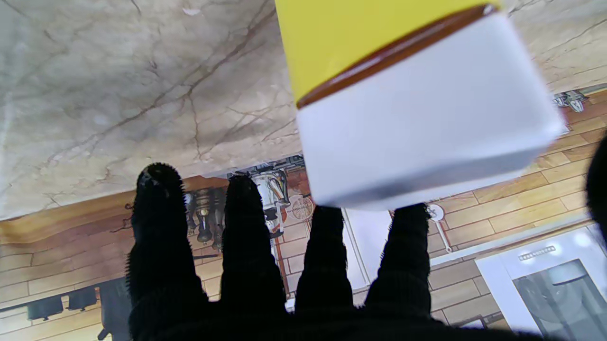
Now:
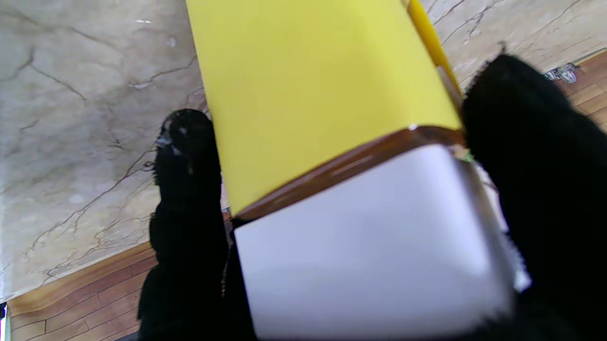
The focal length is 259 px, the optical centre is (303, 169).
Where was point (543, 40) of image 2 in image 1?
[560, 57]
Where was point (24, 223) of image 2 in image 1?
[47, 135]
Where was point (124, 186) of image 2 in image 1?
[149, 117]
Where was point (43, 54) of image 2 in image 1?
out of view
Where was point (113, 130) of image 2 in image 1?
[155, 52]
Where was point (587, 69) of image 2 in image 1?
[595, 101]
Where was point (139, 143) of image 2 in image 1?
[174, 73]
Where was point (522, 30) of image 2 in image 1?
[543, 42]
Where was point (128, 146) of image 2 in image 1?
[163, 73]
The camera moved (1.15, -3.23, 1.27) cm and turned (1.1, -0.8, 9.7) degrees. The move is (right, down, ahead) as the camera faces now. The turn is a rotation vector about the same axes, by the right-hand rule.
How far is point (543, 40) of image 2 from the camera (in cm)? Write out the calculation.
In image 1: (560, 57)
Lens distortion: too large to triangulate
Estimated depth ≈ 30.6 cm
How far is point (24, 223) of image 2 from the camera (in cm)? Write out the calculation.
In image 1: (47, 135)
Lens distortion: small
Corrected for the turn = (47, 135) rotated by (-1.1, 0.8, -9.7) degrees = (53, 183)
Disparity in y = 183 − 223 = -40 px
Pixels from centre = 183 − 169 = 14 px
Depth = (focal length × move down − pixels from centre × move ahead) ÷ disparity = (259 × (-3.23) − 14 × 1.27) ÷ (-40) = (-836.57 − 17.78) ÷ (-40) = -854.35 ÷ (-40) = 21.4 cm
